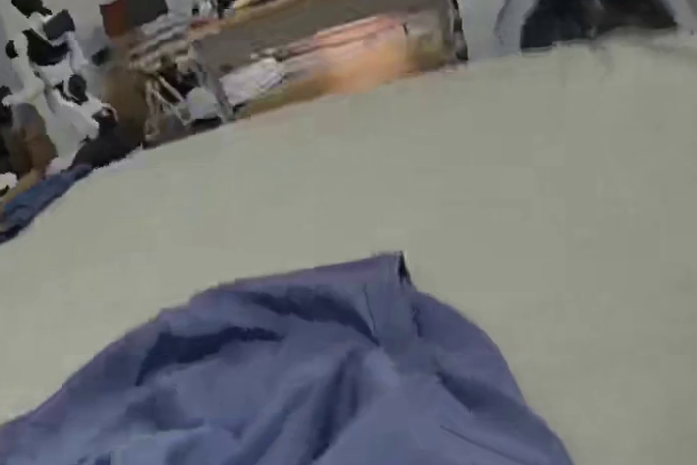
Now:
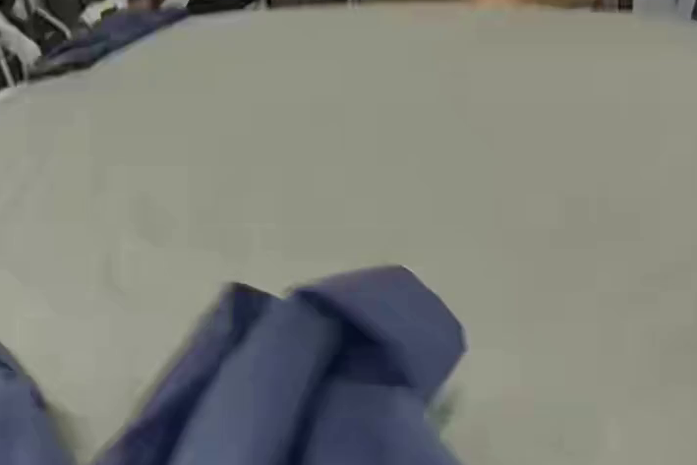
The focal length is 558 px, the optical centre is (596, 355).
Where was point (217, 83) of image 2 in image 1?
[145, 208]
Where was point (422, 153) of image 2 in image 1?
[321, 205]
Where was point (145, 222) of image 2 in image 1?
[130, 307]
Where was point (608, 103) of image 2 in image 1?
[447, 135]
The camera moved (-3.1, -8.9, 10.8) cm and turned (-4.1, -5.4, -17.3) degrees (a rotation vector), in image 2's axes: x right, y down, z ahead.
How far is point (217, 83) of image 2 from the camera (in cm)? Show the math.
In image 1: (145, 208)
Lens distortion: too large to triangulate
Estimated depth ≈ 44.5 cm
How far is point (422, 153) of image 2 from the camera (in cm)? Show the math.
In image 1: (321, 205)
Lens distortion: too large to triangulate
Estimated depth ≈ 32.1 cm
